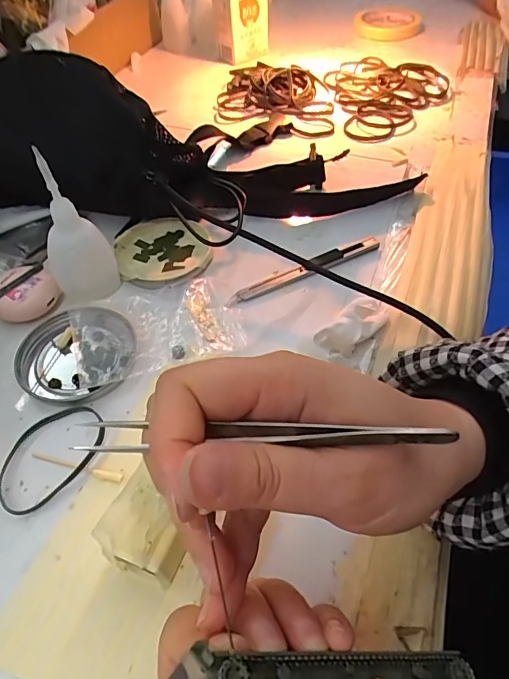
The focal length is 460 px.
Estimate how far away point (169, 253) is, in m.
0.377
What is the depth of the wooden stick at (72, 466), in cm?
26.8
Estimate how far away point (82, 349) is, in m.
0.310
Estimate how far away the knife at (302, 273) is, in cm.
36.5
